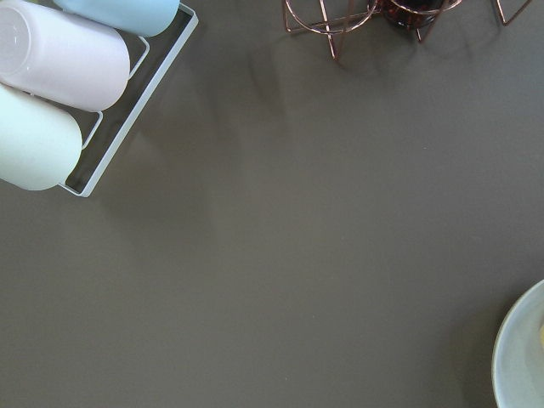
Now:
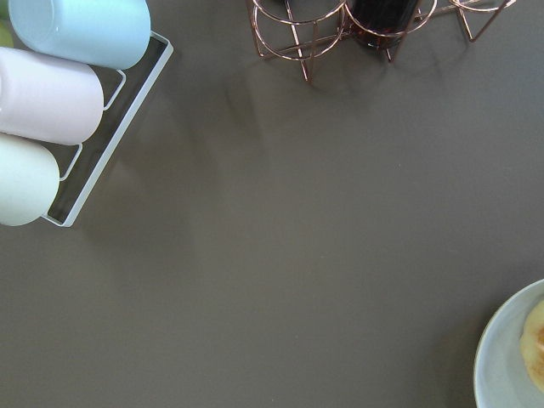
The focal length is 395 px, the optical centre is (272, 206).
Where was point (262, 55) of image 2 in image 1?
[289, 30]
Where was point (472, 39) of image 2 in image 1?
[505, 23]
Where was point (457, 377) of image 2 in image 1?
[474, 365]
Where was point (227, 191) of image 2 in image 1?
[248, 168]
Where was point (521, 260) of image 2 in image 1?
out of view
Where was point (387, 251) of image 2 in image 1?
[408, 234]
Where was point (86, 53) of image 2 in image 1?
[115, 15]
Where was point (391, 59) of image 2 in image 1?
[421, 40]
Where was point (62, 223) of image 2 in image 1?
[79, 193]
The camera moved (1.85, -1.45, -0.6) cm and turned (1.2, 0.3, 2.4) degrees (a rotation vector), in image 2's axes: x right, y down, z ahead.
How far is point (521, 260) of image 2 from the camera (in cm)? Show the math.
Same point in image 1: out of view, so can't triangulate
Estimated depth ≈ 39.1 cm
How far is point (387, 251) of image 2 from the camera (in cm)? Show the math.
Same point in image 1: (408, 234)
Lens distortion: small
With the camera's turn undone = (408, 234) rotated by (-1.2, -0.3, -2.4) degrees = (407, 237)
Parallax in x = 407 - 387 = 20 px
Pixels from centre = 407 - 272 = 135 px
Depth = (focal length · move right - pixels from centre · move ahead) / parallax = (395 · 1.85 - 135 · (-0.6)) / 20 = (730.75 - (-81)) / 20 = 811.75 / 20 = 40.6 cm
